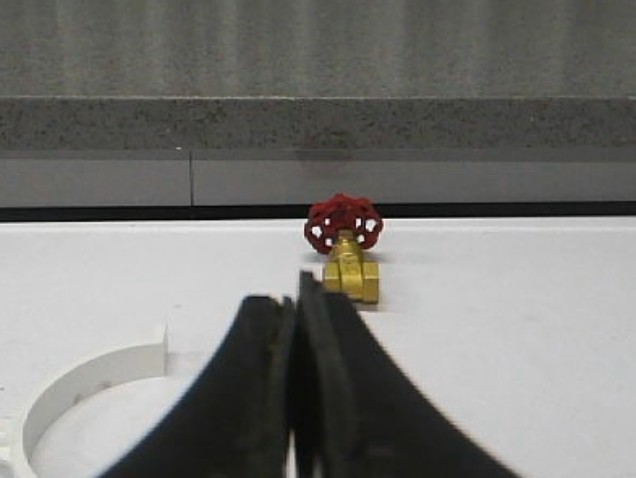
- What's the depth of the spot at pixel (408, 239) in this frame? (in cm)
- 56.2 cm, roughly.
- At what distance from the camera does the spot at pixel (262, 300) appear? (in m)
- Approximately 0.122 m.
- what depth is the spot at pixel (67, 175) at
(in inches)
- Approximately 22.3 in.
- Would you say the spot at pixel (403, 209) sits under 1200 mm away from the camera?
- Yes
